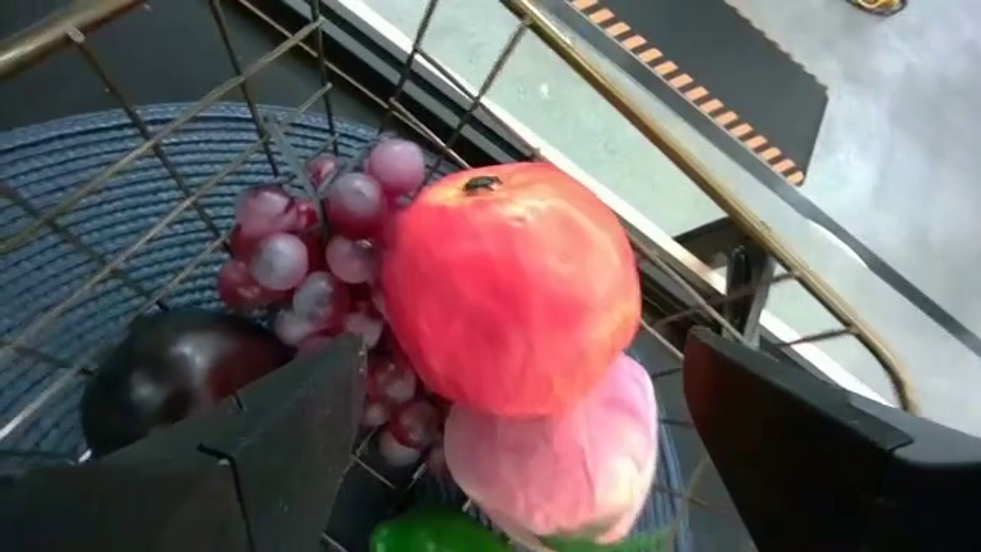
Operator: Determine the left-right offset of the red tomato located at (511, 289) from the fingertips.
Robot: 0.005 m left.
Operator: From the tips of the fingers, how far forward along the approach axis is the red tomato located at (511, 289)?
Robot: 0.015 m.
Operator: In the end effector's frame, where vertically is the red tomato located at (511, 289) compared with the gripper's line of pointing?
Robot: 0.010 m up.
